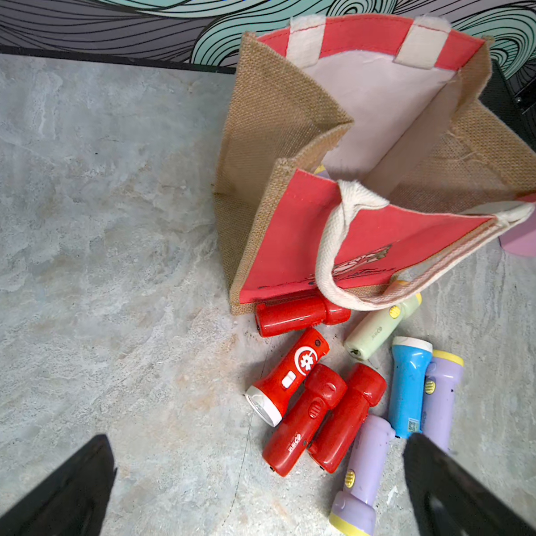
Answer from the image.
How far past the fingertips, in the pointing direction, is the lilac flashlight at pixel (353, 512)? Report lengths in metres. Approx. 0.112 metres
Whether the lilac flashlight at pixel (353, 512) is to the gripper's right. Yes
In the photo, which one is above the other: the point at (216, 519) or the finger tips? The finger tips
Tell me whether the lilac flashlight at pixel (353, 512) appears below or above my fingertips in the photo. Below
